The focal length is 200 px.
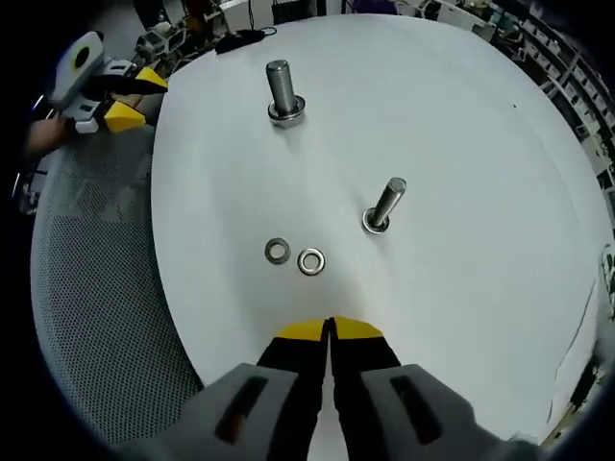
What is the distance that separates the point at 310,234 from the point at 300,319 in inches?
2.48

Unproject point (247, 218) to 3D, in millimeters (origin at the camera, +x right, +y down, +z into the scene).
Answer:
(-60, -8, 158)

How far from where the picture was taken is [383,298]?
0.440ft

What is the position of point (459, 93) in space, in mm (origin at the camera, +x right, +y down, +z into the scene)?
(207, -201, 195)

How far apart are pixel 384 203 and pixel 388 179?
2.50 inches

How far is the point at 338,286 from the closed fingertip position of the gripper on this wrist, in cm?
1.8

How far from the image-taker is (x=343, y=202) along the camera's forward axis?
0.156 meters

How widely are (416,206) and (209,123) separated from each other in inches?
9.80

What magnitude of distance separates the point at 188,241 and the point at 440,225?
0.721 feet

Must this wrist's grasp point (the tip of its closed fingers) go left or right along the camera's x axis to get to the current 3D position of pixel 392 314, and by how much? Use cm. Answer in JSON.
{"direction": "right", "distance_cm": 4.1}

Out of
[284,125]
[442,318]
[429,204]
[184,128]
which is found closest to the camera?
[442,318]

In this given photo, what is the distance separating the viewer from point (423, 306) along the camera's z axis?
0.129 metres

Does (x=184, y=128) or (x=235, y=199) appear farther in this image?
(x=184, y=128)

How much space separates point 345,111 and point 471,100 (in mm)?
211

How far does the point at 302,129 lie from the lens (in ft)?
0.593

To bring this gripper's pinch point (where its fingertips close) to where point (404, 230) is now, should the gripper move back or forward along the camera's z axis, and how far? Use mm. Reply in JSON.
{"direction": "forward", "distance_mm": 19}

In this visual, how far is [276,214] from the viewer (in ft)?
0.516

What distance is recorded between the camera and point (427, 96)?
0.191 m

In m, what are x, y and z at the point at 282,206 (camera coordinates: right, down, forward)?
(-0.031, -0.017, 0.159)

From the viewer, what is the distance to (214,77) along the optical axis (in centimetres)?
24.0

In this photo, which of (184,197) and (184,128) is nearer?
(184,197)

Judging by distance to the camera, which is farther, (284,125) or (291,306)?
(284,125)

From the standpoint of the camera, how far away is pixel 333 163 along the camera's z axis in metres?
0.167

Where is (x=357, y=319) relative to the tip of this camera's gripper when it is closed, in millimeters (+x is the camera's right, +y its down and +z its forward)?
(15, 9, 4)

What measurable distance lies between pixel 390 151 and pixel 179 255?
218mm

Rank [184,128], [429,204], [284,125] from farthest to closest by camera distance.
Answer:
[184,128] → [284,125] → [429,204]

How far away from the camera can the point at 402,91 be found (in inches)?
7.62
